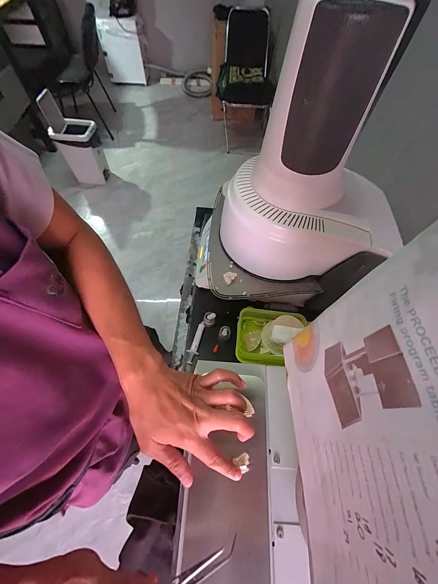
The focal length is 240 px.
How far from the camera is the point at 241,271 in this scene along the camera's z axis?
21.49 inches

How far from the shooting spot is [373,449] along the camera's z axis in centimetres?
11.8

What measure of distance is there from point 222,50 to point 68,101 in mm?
1388

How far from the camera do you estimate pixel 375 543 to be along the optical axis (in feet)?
0.367

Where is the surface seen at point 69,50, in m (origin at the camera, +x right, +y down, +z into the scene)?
(-1.202, -1.950, 1.929)

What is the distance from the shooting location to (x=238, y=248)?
0.518m

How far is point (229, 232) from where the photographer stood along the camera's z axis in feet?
1.713

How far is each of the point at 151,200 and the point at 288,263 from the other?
5.387 ft

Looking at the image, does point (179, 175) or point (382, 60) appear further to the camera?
point (179, 175)

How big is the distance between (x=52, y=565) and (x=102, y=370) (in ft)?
0.643

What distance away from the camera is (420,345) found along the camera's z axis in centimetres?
9.5

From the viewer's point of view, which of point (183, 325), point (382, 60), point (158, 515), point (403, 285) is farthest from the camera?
point (183, 325)

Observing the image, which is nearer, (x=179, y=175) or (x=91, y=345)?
(x=91, y=345)

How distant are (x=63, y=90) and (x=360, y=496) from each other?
2994mm

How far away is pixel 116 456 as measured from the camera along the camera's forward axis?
43.4 centimetres

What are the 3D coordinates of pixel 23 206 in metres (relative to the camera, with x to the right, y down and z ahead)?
(-0.200, -0.087, 0.244)

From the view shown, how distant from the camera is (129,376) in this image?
0.282m

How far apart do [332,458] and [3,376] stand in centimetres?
28.0

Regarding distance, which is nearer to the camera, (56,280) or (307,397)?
(307,397)

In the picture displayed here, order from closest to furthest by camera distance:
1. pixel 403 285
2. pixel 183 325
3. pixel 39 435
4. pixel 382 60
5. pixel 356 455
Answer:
pixel 403 285
pixel 356 455
pixel 39 435
pixel 382 60
pixel 183 325

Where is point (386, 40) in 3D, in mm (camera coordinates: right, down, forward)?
(194, -292, 278)

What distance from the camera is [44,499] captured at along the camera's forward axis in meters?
0.311

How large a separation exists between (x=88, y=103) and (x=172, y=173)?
105.5 cm
